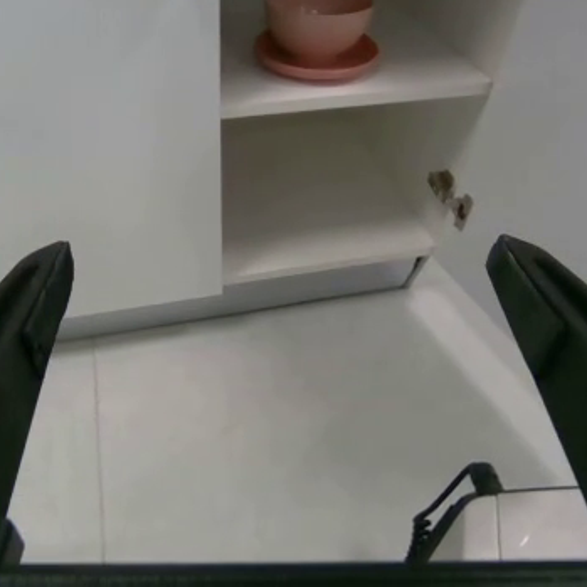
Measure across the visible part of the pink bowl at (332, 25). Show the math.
True size ~ 11.7 cm
Opposite edges: (269, 25), (367, 25)
Size in pixels = 367 - 269 = 98 px
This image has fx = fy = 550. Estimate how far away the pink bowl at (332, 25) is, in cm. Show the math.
Distance = focal length * true size / size in pixels = 550 * 11.7 / 98 = 65.7 cm
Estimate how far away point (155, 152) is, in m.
0.62
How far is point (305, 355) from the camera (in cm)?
83.0
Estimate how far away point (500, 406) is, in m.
0.78
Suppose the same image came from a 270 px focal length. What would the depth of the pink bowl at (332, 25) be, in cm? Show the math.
Distance = focal length * true size / size in pixels = 270 * 11.7 / 98 = 32.2 cm
